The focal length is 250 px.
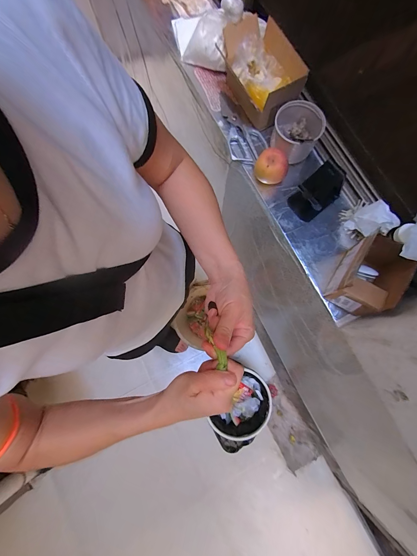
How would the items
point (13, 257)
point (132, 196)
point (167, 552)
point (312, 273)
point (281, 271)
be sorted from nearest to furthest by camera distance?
point (13, 257) → point (132, 196) → point (312, 273) → point (281, 271) → point (167, 552)

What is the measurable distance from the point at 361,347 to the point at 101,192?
519 millimetres

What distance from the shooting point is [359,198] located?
571 millimetres

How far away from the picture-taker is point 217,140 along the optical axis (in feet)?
2.21

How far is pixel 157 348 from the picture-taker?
49.39 inches

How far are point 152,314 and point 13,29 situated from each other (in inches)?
13.09

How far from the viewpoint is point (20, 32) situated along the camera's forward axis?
0.487ft

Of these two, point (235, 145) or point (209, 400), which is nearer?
point (209, 400)

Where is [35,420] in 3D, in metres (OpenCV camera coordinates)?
(-0.209, 0.173, 0.299)

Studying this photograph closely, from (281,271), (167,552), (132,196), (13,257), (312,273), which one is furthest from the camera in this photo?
(167,552)

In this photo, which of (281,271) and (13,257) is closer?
(13,257)

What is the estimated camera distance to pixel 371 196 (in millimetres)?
570

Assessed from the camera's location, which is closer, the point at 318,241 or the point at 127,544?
the point at 318,241

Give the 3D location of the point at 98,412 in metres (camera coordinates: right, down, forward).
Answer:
(-0.136, 0.167, 0.305)

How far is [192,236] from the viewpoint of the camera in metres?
0.35

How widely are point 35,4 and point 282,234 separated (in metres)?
0.52

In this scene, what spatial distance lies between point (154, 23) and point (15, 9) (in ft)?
2.62

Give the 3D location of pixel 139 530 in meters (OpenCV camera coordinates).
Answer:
(-0.331, 1.209, 1.169)

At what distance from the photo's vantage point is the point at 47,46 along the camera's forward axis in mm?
160

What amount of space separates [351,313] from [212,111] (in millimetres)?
593

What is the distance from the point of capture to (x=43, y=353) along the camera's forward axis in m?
0.22

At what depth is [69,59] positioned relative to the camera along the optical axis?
17.3 centimetres

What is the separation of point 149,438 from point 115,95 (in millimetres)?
1465
